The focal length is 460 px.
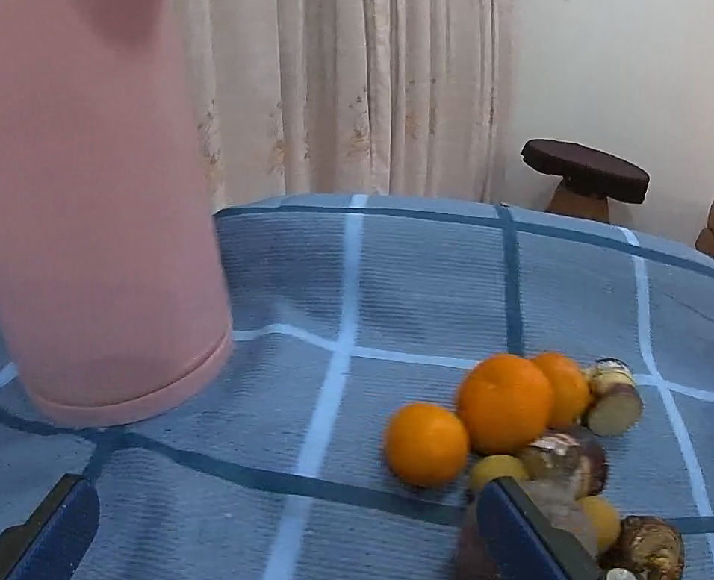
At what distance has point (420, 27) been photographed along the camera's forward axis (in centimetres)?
143.9

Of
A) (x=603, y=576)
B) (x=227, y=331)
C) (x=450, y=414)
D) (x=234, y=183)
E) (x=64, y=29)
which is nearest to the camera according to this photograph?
(x=603, y=576)

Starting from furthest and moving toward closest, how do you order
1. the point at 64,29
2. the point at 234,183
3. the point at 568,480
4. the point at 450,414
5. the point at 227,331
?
1. the point at 234,183
2. the point at 227,331
3. the point at 450,414
4. the point at 568,480
5. the point at 64,29

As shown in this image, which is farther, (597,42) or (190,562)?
(597,42)

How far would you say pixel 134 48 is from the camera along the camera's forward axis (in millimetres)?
151

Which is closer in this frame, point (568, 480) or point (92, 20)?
point (92, 20)

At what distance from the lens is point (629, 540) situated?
139 millimetres

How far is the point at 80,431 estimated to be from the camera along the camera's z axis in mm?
194

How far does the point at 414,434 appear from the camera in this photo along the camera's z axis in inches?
6.97

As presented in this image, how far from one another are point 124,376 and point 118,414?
22 mm

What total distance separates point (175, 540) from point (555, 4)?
2681 mm

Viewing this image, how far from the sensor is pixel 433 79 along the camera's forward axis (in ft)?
5.395

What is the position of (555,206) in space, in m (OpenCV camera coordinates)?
(0.928, -0.404, 1.981)

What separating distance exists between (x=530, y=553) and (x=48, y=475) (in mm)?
203

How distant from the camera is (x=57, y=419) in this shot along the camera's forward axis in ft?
0.645

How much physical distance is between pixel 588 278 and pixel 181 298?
0.837ft

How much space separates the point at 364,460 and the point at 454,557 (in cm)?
6.0

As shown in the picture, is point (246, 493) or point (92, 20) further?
point (246, 493)

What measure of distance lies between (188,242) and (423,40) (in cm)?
156.6

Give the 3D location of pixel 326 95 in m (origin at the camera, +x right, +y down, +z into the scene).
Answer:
(-0.069, -0.550, 1.217)

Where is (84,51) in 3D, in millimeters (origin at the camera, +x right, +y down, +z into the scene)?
(-97, -95, 135)

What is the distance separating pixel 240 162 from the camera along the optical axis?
1070 millimetres

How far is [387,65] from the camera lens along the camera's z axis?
1325mm
